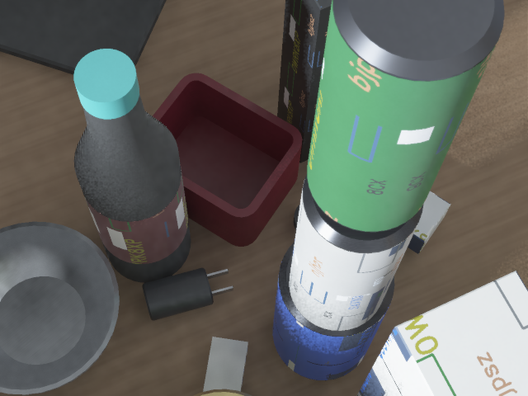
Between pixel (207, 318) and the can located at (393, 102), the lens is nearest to the can located at (393, 102).
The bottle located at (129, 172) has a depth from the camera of 20.2 inches.
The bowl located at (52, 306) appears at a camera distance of 25.4 inches.
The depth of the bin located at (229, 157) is 27.3 inches.
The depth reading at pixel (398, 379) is 18.2 inches.
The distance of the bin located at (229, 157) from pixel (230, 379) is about 6.5 inches.
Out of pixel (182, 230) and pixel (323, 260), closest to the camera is pixel (323, 260).
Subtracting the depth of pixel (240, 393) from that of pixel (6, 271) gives 5.0 inches.
